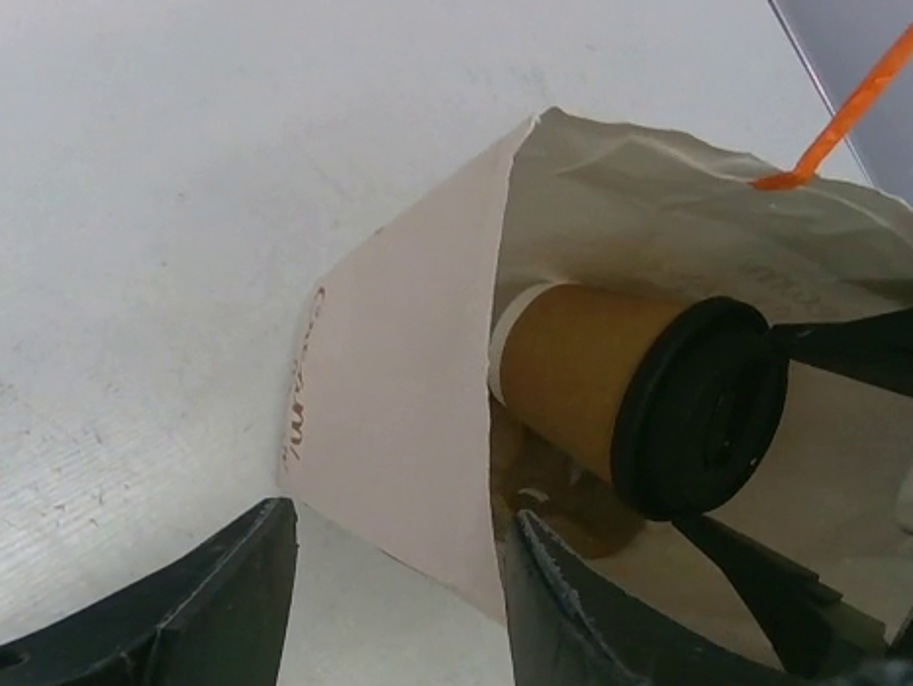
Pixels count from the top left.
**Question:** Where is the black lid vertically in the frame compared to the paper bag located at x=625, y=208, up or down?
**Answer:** down

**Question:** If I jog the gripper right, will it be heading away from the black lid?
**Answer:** no

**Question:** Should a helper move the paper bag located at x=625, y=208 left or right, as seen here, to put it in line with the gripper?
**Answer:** left

